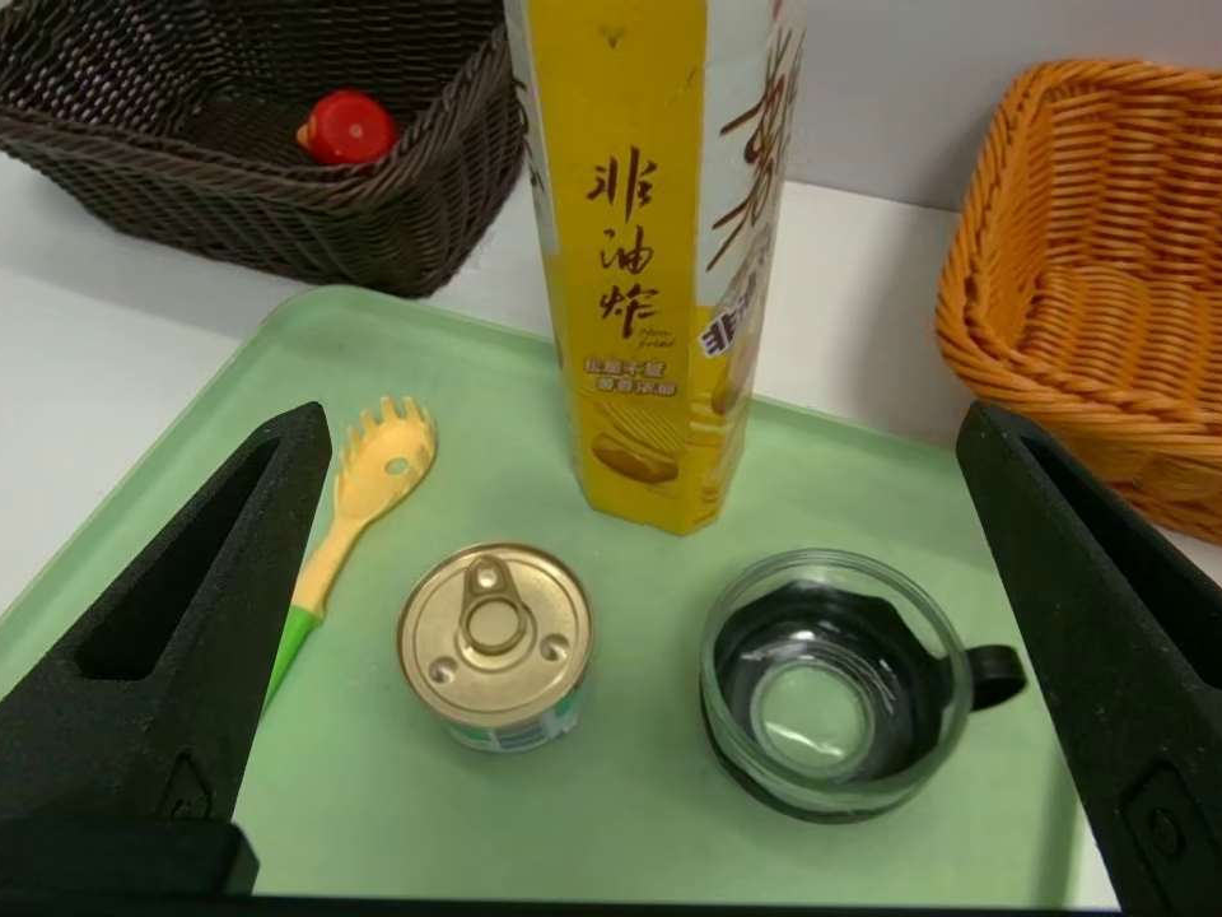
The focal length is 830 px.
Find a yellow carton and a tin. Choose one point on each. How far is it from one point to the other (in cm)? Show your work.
Yellow carton: at (656, 78), depth ≈ 17.2 cm
Tin: at (497, 632), depth ≈ 27.5 cm
Gap across the image ≈ 14.3 cm
Depth gap = 27.5 − 17.2 = 10.3 cm
Distance = √(gap across the image² + depth gap²) = √(14.3² + 10.3²) = 17.6 cm
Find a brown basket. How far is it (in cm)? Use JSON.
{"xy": [147, 97], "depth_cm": 51.3}
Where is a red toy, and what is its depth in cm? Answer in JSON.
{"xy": [350, 131], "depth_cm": 44.7}
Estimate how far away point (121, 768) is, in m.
0.064
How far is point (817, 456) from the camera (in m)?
0.343
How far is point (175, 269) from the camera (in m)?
0.467
